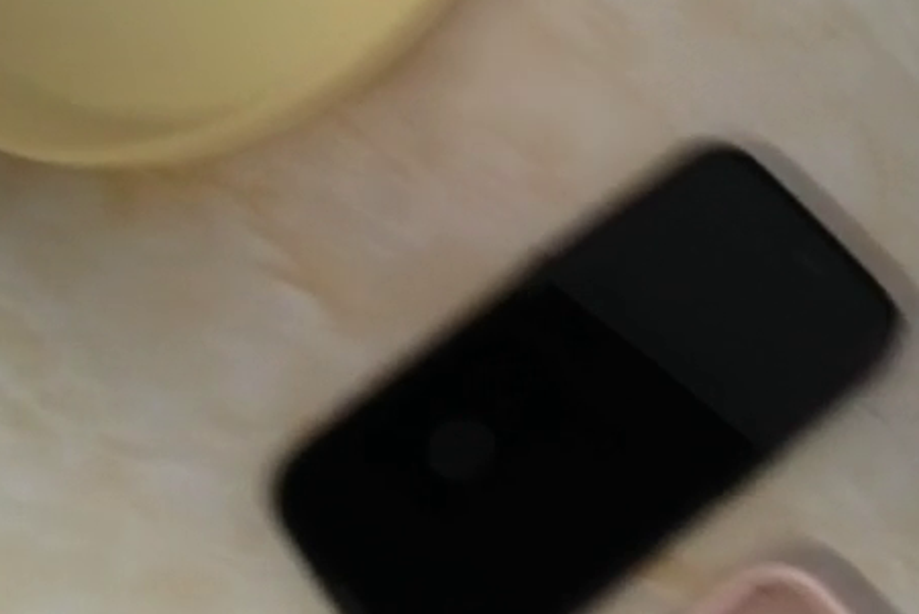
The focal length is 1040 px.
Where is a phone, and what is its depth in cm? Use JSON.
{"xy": [479, 496], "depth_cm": 24.1}
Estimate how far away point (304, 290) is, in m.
0.275
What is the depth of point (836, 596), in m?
0.234
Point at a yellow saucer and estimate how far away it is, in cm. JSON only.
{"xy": [121, 33], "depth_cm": 30.8}
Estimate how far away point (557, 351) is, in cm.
25.2
